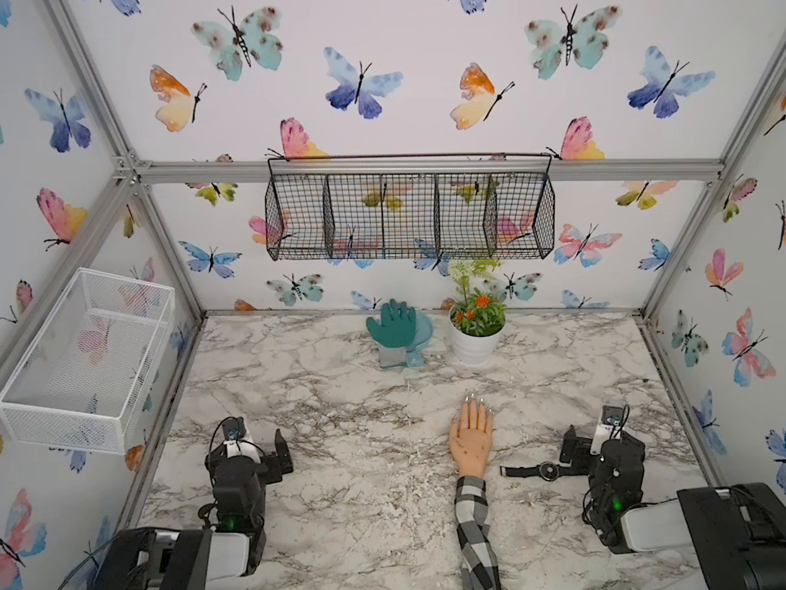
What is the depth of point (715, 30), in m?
0.786
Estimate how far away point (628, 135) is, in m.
0.911
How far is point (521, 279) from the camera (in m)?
1.210
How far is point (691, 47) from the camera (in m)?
0.805
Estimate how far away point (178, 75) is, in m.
0.840
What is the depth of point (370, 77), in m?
0.844
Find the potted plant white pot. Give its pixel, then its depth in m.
(477, 322), 1.027 m
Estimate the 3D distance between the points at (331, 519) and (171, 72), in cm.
85.5
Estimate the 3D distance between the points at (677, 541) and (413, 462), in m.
0.502
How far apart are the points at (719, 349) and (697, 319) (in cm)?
12.0
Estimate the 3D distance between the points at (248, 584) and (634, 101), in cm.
111.2
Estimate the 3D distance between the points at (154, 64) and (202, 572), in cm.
83.5
